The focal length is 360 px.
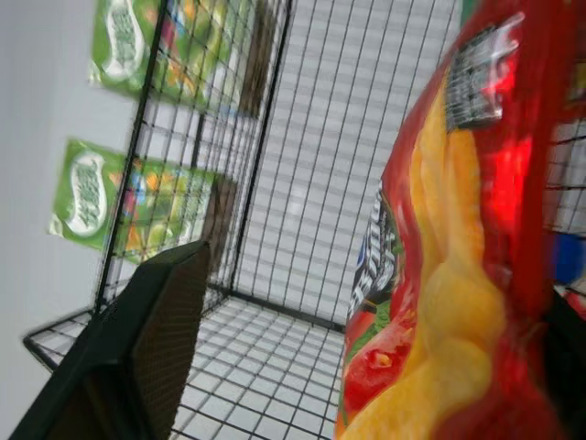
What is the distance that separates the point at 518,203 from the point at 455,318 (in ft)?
0.08

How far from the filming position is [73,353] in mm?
62

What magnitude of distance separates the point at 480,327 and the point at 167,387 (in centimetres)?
6.2

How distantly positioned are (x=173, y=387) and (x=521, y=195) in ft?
0.26

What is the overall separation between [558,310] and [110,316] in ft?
0.27

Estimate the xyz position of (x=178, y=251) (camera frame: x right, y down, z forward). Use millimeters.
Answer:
(-29, 7, 91)

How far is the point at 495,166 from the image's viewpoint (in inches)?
2.59

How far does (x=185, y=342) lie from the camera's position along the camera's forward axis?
0.09 m

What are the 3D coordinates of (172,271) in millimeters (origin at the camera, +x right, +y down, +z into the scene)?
(-26, 11, 77)

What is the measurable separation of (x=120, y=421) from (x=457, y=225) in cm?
7.3

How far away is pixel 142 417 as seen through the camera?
65 millimetres

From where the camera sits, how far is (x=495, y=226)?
0.07 metres

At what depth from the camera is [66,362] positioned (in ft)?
0.20

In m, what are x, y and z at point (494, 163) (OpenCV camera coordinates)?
(0.037, -0.011, 0.066)

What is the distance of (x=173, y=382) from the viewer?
7.8cm

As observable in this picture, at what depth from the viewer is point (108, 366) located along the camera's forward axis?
0.06m

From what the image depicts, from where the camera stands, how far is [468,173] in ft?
0.23
